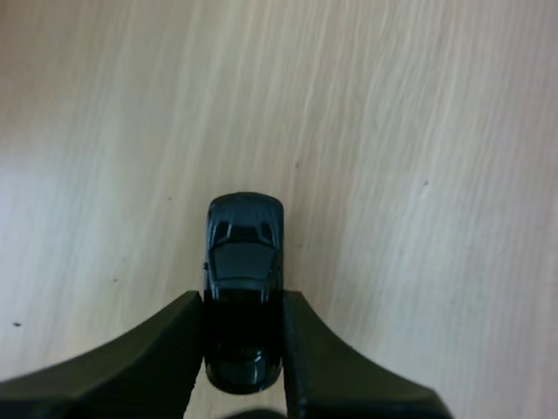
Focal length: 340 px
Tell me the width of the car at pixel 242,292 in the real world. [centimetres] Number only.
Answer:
2.5
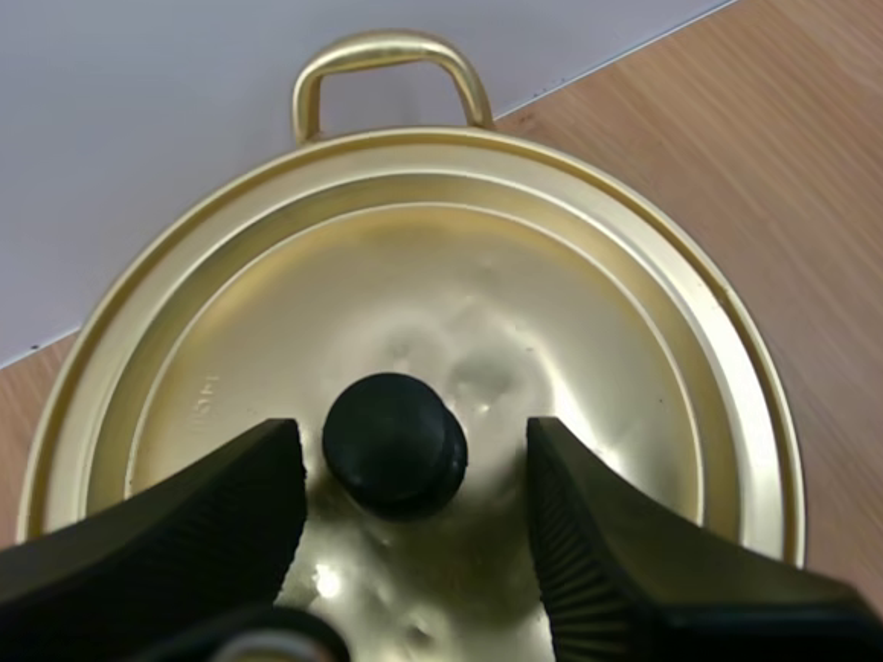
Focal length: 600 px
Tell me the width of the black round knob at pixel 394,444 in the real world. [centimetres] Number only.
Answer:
2.5
